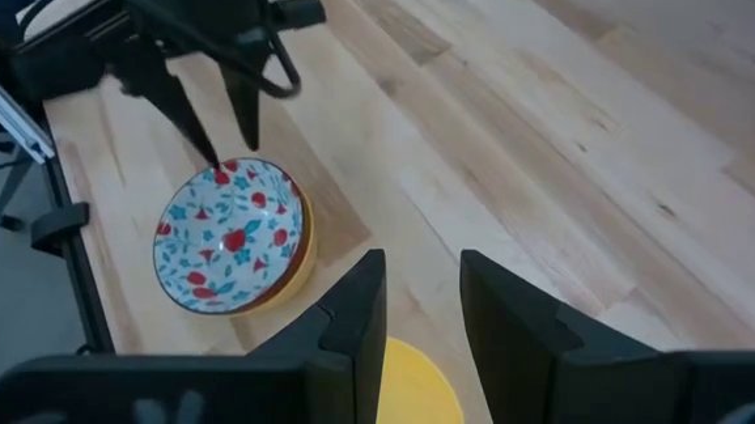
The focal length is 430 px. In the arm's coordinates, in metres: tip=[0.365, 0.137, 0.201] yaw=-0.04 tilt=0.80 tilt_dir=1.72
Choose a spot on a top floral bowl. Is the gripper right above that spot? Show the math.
Top floral bowl: pixel (230, 225)
Going straight down, the gripper lands at: (456, 341)
Offset right in the picture ≈ -0.182 m
Offset up in the picture ≈ 0.095 m
Picture right, in the arm's axes = (cos(yaw), sin(yaw)) = (cos(-0.04), sin(-0.04)) = (0.999, -0.040)
Picture up, in the arm's axes = (-sin(yaw), cos(yaw)) = (0.040, 0.999)
Move = offset right × picture right + offset up × picture up = -0.182 × (0.999, -0.040) + 0.095 × (0.040, 0.999) = (-0.178, 0.102) m
Goal = tip + move = (0.365, 0.137) + (-0.178, 0.102) = (0.187, 0.239) m
Length of the move = √((-0.178)² + 0.102²) = 0.205 m
Lined up (within 0.02 m)? 0.205 ≥ 0.02, so no
